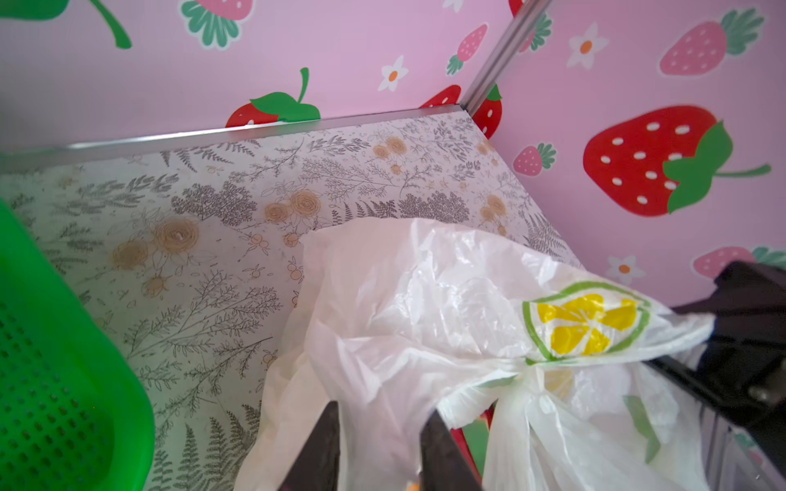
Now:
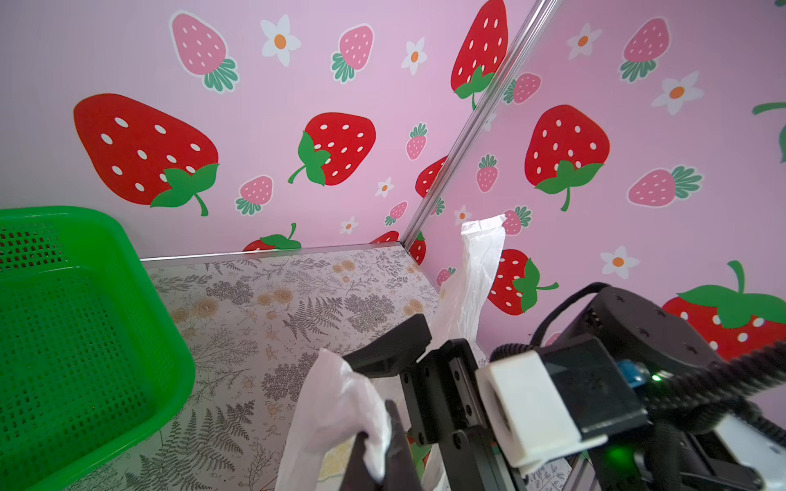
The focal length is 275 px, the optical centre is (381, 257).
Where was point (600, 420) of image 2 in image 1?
moved
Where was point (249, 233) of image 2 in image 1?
[230, 91]
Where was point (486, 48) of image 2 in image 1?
out of view
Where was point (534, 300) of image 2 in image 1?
[701, 194]
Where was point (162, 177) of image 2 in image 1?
out of view
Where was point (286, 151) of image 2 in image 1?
out of view
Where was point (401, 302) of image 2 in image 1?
[476, 202]
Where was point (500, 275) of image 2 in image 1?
[640, 154]
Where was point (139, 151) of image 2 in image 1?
out of view
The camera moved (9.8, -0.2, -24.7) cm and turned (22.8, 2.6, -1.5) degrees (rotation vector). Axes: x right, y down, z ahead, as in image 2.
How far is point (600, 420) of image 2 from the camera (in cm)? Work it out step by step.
Match in image 1: it moved, so can't triangulate
Estimated depth ≈ 9.5 cm
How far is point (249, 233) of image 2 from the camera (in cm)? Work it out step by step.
Match in image 1: (230, 91)
Lens distortion: small, but non-square pixels can throw off triangulation
Estimated depth ≈ 64.3 cm
